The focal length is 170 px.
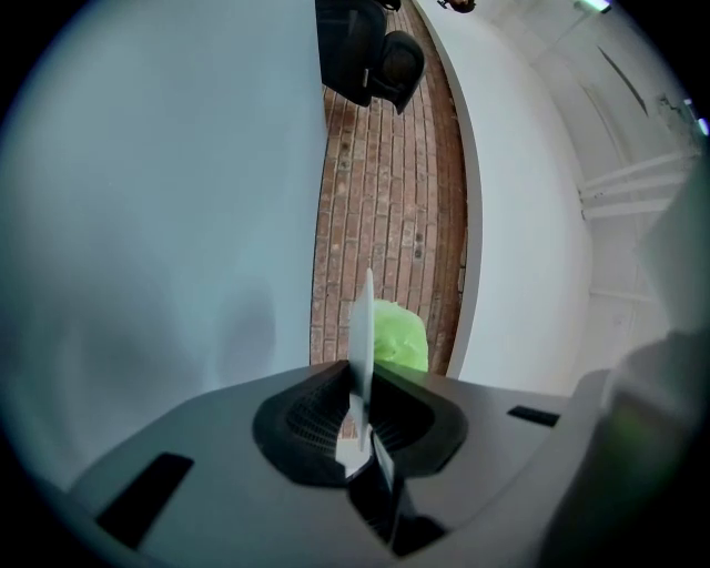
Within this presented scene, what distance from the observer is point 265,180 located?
20.7cm

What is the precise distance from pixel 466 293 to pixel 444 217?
0.347m

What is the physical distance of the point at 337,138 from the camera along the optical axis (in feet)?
1.975

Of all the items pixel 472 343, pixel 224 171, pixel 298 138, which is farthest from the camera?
pixel 472 343

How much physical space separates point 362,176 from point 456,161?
505 millimetres

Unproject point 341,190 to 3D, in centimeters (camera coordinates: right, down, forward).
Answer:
(-5.5, -36.7, 62.5)

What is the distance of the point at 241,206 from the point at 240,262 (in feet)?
0.217

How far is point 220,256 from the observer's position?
14.1 cm

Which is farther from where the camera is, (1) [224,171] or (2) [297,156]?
(2) [297,156]

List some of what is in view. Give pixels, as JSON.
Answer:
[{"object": "cabbage", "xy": [402, 336]}, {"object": "plate", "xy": [362, 322]}]

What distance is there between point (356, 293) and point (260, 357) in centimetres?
46.3

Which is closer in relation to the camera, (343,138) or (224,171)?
(224,171)

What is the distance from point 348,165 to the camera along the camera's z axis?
2.029ft

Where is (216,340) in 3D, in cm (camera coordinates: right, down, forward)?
(-14.0, 6.0, 13.6)

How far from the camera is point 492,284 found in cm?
57.4

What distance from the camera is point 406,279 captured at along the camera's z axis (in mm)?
679

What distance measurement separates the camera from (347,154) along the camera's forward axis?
0.613m

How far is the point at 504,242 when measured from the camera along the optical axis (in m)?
0.563
